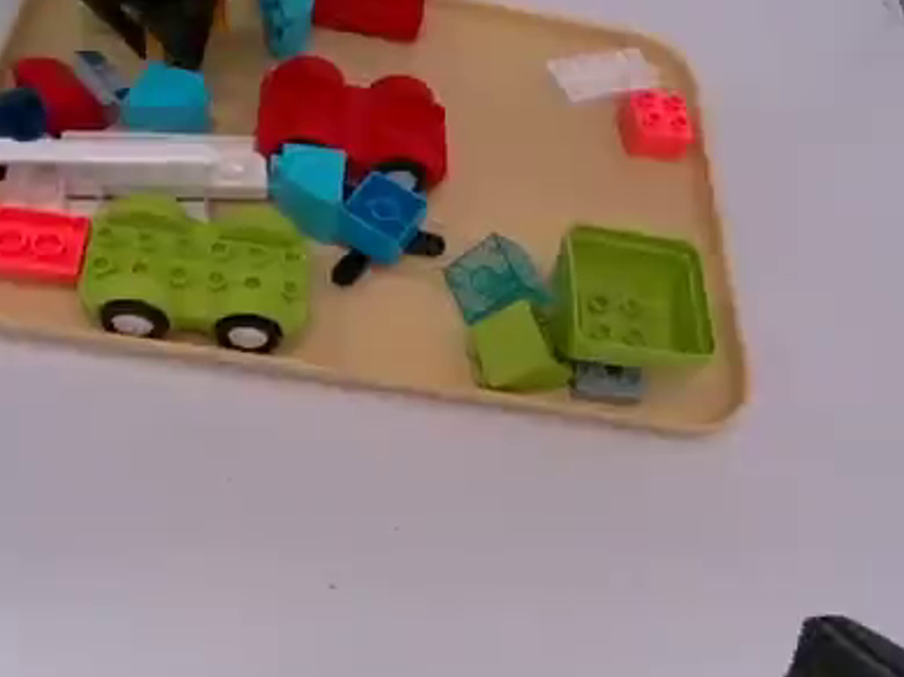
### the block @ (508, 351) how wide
about 3.5 cm

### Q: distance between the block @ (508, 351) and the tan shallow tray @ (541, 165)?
about 13.9 cm

